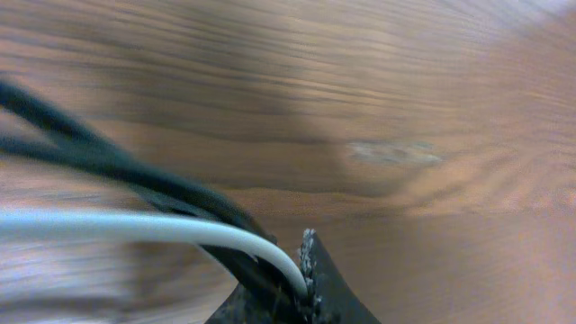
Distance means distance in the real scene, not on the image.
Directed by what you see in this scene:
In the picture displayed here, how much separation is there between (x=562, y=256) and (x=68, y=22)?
0.427m

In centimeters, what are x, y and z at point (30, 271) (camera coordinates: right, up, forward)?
(-10.0, -4.3, 11.3)

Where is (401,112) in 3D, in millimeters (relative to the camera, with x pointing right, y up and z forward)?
(89, 37, 222)

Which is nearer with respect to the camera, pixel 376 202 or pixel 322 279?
pixel 322 279

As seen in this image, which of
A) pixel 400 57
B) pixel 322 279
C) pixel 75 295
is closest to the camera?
pixel 322 279

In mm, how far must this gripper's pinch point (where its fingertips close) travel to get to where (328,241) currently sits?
83

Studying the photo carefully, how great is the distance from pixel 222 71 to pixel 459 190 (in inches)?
7.98

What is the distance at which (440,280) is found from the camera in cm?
20.6

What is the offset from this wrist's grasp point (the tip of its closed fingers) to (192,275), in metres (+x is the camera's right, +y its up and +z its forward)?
(-0.044, -0.020, 0.043)

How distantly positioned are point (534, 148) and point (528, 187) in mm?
49

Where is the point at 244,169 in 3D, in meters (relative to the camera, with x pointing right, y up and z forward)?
(-0.022, -0.005, 0.159)

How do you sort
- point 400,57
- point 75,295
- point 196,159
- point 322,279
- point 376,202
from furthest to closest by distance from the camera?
point 400,57, point 376,202, point 196,159, point 75,295, point 322,279

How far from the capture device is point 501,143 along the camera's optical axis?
275 mm

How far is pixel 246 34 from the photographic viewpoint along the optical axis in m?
0.177

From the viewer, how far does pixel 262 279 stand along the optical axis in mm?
73

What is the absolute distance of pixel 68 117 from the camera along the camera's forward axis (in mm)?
128

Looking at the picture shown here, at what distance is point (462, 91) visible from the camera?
0.862 feet

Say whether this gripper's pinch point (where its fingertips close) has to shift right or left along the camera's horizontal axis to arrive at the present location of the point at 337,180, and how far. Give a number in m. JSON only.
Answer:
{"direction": "right", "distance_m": 0.033}

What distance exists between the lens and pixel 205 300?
0.138m

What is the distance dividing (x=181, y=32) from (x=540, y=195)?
350 millimetres

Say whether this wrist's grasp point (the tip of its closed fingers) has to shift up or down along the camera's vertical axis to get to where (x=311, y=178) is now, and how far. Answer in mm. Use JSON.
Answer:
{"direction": "up", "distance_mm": 24}

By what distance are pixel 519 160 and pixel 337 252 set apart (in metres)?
0.232

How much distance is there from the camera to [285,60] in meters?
0.185

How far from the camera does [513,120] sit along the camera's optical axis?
292 mm

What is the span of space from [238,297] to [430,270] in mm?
185

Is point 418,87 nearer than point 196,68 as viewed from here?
No
